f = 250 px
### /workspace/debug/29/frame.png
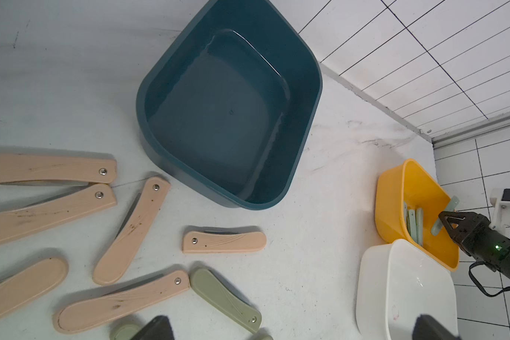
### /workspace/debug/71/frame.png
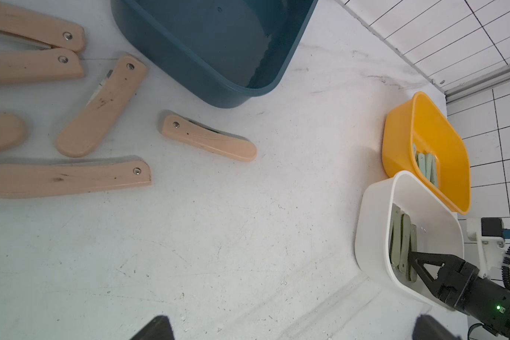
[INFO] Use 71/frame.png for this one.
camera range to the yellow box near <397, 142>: 42.0 cm
